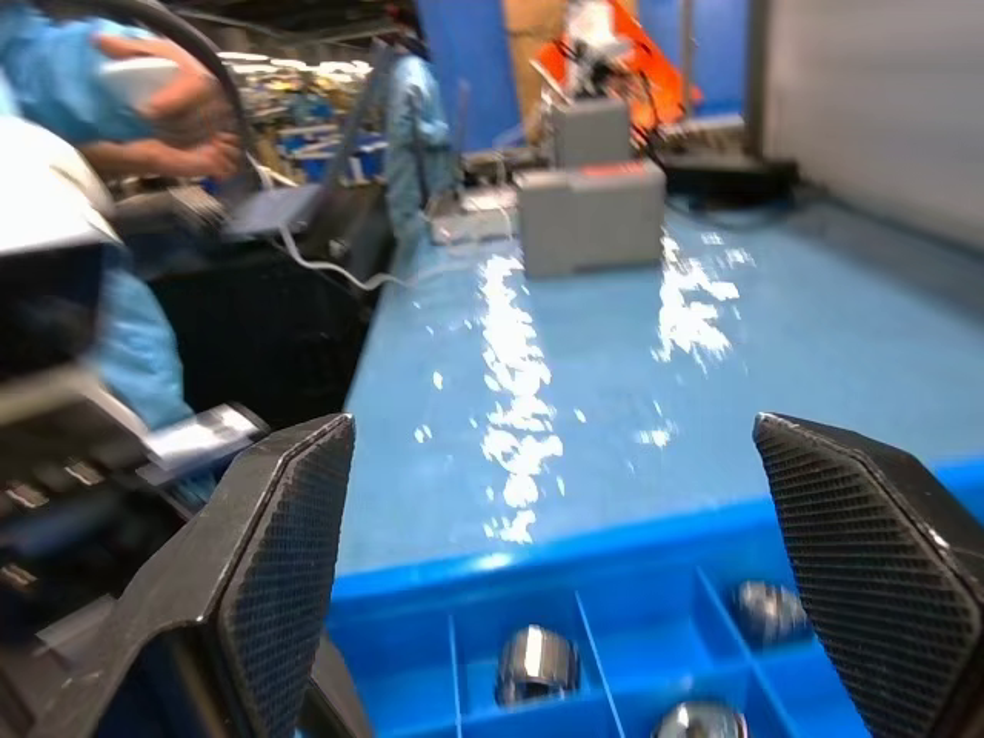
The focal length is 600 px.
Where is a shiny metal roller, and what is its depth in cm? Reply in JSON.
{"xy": [538, 664], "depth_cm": 22.5}
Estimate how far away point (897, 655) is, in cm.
6.8
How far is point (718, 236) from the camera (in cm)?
78.8
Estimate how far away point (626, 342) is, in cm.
54.4
